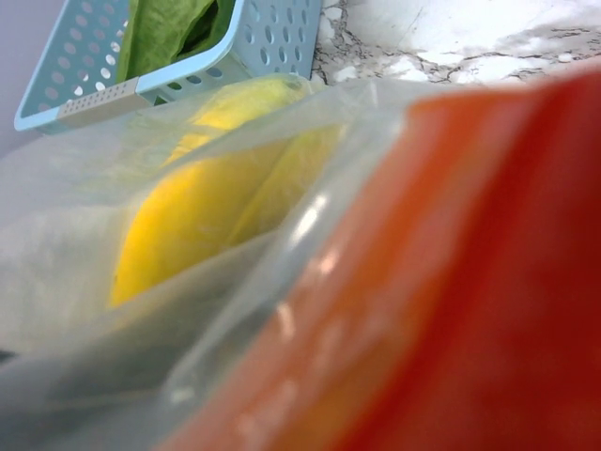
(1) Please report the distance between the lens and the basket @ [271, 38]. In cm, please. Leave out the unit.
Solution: 20.4
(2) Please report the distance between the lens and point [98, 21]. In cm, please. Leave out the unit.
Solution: 32.2
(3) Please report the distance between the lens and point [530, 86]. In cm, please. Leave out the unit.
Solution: 17.9
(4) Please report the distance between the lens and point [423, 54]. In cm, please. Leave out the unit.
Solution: 21.6
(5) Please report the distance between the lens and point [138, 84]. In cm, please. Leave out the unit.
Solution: 19.5
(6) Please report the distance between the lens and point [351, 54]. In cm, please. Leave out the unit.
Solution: 24.3
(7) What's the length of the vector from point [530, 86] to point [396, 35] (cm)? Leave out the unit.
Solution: 9.0
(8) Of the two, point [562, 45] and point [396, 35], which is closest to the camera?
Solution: point [562, 45]
